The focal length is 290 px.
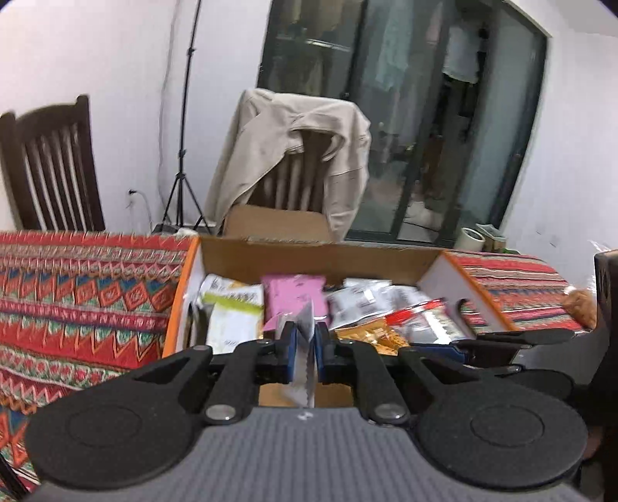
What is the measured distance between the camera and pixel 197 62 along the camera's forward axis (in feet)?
3.822

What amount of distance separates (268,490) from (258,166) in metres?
1.026

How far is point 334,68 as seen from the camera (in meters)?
1.538

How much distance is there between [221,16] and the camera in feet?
3.508

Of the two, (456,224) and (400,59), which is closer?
(400,59)

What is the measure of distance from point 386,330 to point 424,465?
246 millimetres

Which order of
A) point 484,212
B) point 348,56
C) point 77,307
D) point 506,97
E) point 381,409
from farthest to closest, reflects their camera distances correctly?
1. point 484,212
2. point 506,97
3. point 348,56
4. point 77,307
5. point 381,409

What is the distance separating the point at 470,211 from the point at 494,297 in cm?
221.3

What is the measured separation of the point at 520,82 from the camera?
1606 millimetres

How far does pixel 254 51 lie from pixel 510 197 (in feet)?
8.004

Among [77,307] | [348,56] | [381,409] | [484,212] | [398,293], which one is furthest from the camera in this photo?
[484,212]

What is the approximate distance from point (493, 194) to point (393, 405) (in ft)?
9.126

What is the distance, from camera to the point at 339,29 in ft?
4.554

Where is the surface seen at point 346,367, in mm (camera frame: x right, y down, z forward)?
(14, 37, 93)

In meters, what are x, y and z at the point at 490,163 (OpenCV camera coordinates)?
(1.570, -0.812, 2.014)

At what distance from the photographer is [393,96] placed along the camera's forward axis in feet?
5.528

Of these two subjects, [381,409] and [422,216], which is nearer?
[381,409]

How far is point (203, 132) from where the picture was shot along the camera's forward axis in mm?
1401

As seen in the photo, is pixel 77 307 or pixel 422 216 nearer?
pixel 77 307

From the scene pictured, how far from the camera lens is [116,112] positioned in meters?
0.836

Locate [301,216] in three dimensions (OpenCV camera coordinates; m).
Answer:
(-0.020, -0.160, 1.083)

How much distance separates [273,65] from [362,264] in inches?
64.40

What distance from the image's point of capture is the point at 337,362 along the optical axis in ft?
0.310
